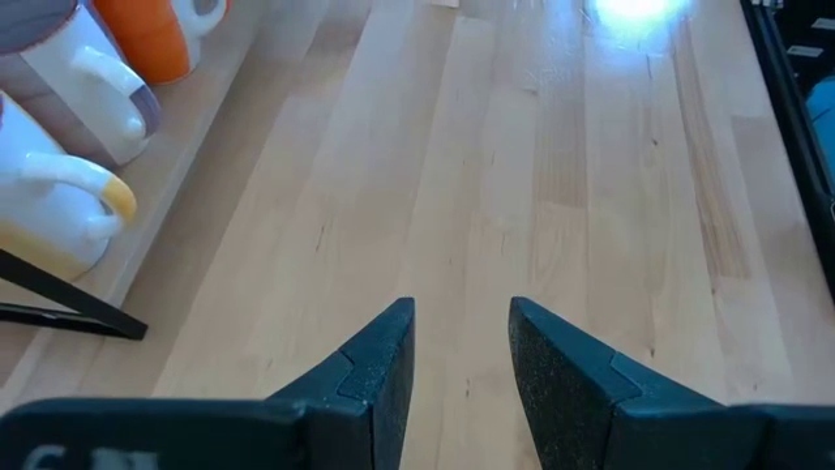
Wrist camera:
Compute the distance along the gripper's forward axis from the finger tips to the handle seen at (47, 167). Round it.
0.10 meters
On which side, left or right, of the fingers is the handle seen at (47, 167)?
left
